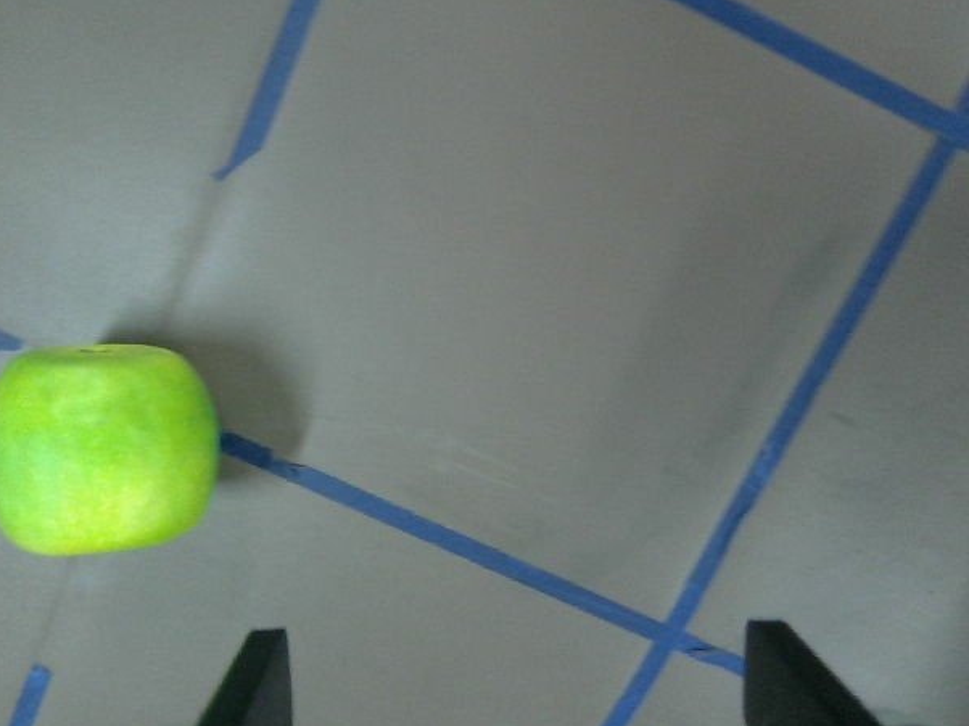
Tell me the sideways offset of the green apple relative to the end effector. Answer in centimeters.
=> Left: 13.1 cm.
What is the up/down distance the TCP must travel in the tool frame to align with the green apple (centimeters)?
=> Up: 2.8 cm.
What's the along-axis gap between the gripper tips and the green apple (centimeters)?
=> 9.1 cm.
